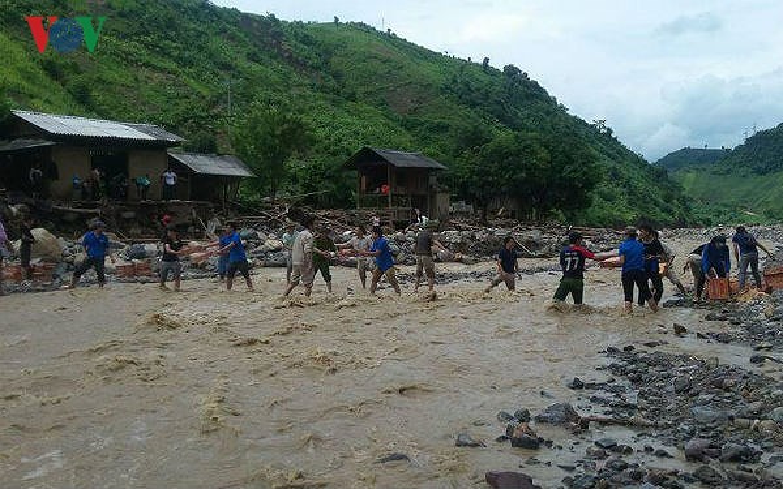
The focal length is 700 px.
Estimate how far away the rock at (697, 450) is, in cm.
602.1
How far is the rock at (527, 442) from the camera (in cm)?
641.4
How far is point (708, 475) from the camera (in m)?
5.529
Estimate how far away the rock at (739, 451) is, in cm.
593.0
